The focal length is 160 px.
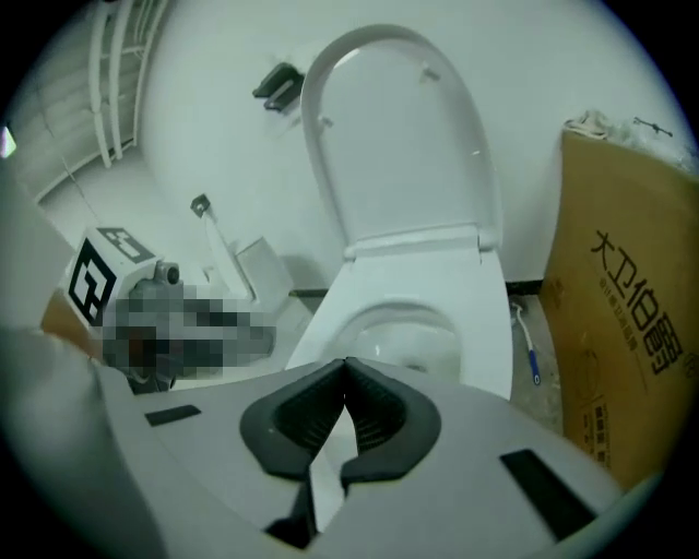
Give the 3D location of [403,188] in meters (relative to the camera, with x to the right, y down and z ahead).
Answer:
(0.127, -0.198, 0.336)

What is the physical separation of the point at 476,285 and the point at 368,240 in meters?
0.281

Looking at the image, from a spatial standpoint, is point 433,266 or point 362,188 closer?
point 433,266

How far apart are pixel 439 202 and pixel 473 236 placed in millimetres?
102

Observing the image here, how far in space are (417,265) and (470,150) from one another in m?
0.253

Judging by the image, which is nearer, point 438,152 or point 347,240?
point 438,152

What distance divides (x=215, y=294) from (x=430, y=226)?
1669 millimetres

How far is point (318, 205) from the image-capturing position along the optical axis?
0.691 meters

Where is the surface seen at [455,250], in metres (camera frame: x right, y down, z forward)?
(0.218, -0.052, 0.294)

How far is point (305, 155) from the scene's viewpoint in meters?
0.553

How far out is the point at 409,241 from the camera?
354 mm

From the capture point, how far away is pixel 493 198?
0.233 metres

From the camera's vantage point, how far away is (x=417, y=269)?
0.311m

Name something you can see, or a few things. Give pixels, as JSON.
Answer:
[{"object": "toilet bowl", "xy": [402, 340]}, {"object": "cardboard box", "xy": [628, 317]}]

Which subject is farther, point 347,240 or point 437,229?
point 347,240

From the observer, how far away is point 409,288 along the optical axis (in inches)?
11.40

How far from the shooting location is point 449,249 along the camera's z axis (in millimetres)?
303

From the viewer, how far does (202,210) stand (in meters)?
1.002
